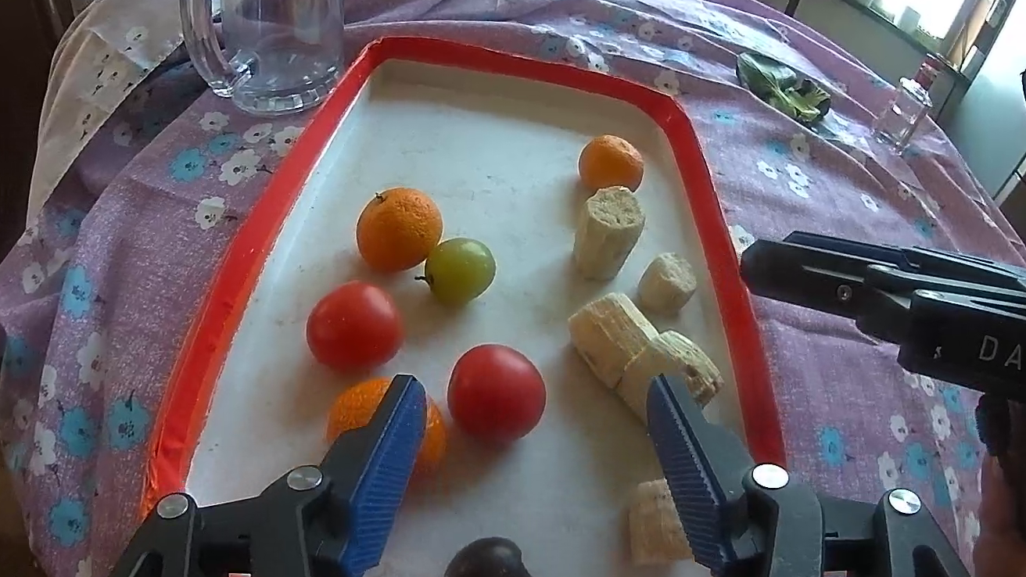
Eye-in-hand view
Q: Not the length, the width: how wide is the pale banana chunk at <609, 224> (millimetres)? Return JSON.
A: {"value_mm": 26}
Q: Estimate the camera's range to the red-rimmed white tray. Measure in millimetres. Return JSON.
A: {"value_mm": 276}
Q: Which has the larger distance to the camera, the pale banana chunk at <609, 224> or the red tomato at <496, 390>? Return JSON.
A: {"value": "pale banana chunk"}
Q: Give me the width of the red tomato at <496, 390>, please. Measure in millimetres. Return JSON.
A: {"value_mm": 32}
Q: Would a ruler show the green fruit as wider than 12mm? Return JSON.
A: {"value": true}
